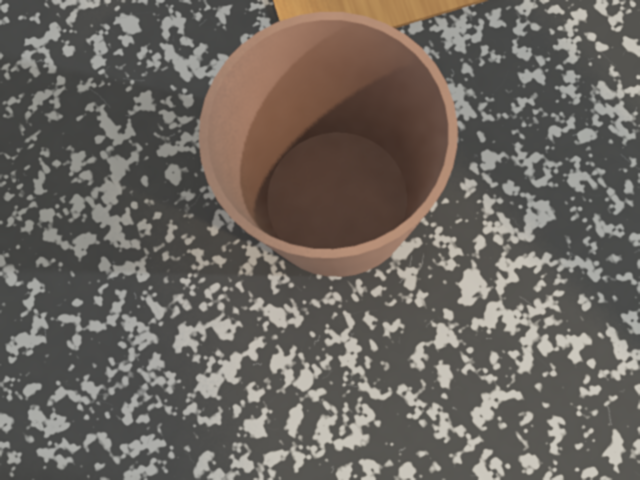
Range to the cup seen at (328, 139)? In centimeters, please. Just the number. 56.0
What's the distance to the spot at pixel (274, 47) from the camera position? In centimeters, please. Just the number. 49.1
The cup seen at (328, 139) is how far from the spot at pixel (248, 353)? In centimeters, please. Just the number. 9.1
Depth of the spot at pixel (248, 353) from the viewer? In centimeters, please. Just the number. 54.5
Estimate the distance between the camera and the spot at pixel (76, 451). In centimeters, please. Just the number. 53.9
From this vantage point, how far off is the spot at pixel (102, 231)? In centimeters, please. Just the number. 56.0
